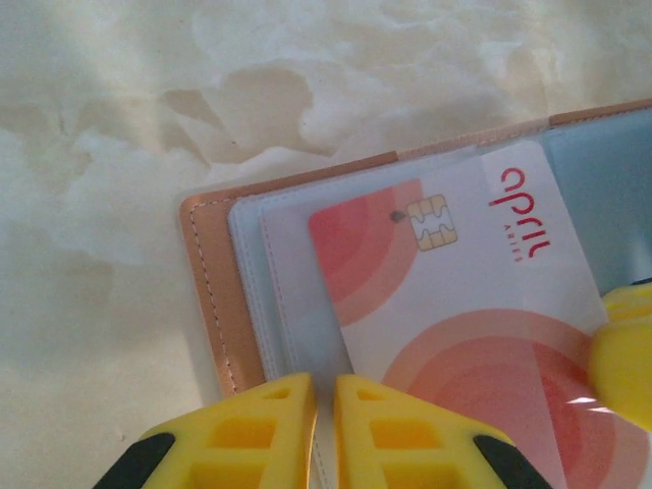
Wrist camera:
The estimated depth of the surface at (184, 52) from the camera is 10.3cm.
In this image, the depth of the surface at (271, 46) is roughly 11.2cm.
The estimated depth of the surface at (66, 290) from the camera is 8.7cm.
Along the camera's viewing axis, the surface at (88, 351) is 8.8cm out.
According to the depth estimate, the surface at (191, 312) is 9.6cm from the camera.
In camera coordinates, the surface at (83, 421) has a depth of 8.6cm.
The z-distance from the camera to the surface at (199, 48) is 10.5cm.
